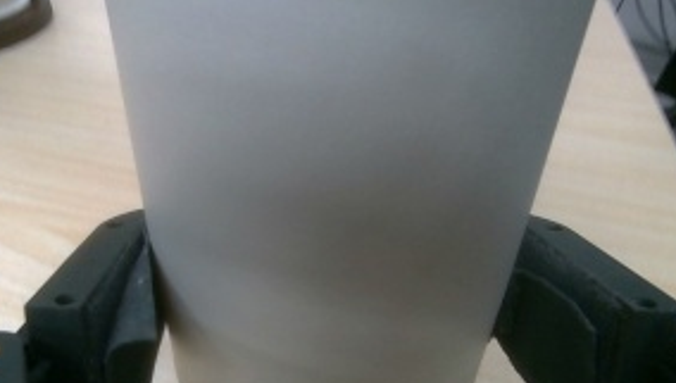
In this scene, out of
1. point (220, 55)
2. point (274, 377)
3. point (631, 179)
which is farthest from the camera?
point (631, 179)

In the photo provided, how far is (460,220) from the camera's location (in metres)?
0.062

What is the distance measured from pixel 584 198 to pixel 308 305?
178mm

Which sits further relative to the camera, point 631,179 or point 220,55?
point 631,179

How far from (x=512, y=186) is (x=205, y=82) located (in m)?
0.038

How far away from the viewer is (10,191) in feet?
0.612

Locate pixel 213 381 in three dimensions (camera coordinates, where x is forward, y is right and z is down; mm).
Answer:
(77, -19, 29)

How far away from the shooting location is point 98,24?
0.996ft

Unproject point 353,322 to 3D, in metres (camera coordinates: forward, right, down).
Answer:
(0.066, 0.002, 0.017)

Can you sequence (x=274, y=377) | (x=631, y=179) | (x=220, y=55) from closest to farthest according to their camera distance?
(x=220, y=55) < (x=274, y=377) < (x=631, y=179)

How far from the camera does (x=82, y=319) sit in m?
0.058

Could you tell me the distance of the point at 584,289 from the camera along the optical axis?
0.074 m

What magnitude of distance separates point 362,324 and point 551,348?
31 millimetres

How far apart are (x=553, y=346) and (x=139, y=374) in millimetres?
59

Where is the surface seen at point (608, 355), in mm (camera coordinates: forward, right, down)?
(69, 34, 21)

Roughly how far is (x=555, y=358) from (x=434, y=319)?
22 millimetres

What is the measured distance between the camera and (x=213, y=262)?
6.5cm

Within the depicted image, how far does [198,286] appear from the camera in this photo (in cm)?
6.9

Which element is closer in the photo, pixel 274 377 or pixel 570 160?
pixel 274 377

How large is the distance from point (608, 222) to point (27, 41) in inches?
12.01

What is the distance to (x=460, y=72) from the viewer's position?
5.2cm

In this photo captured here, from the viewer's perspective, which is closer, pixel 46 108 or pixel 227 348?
pixel 227 348

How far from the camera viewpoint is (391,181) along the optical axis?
5.6 cm
